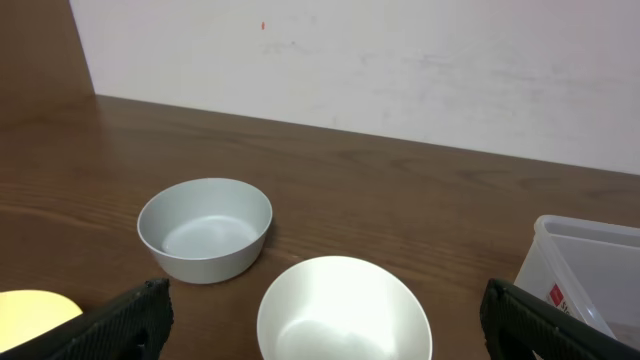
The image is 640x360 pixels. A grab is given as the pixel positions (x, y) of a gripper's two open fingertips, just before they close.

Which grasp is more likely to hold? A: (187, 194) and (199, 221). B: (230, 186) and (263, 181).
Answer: A

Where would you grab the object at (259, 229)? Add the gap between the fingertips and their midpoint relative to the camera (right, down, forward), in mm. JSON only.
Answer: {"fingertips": [[239, 226], [284, 218]], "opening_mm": 48, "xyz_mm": [-63, 43, 344]}

